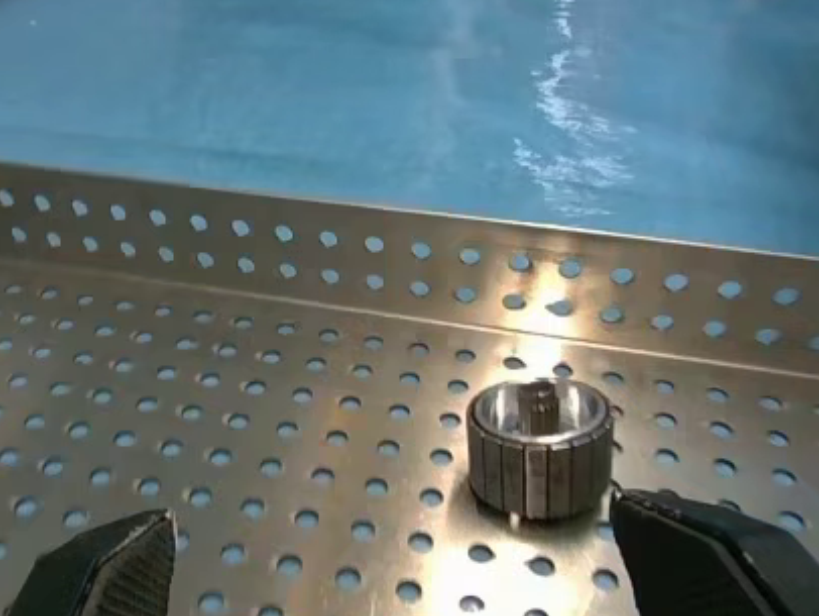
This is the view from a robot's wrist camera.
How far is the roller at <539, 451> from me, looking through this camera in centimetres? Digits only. 20.0
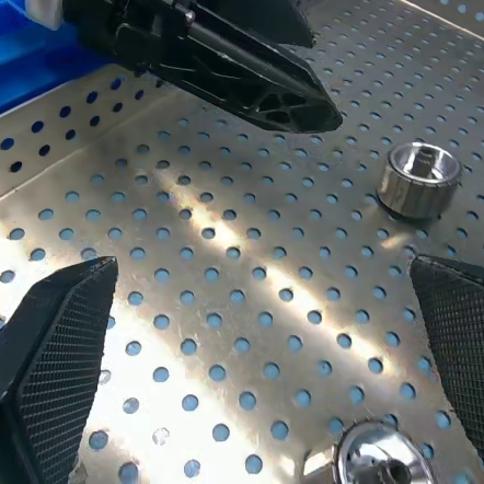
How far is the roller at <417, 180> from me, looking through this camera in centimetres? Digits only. 20.9
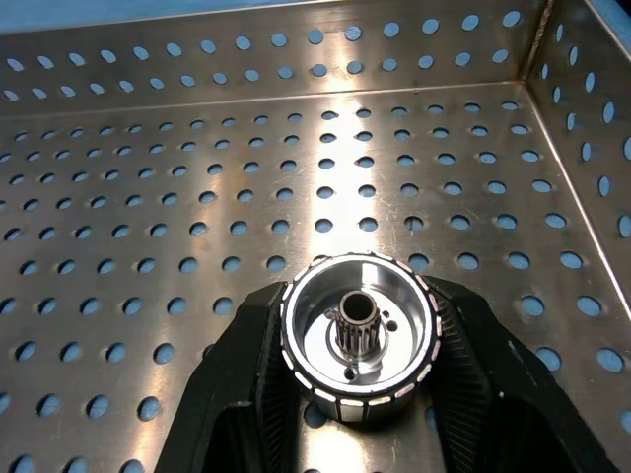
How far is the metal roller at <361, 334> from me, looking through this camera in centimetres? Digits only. 8.7
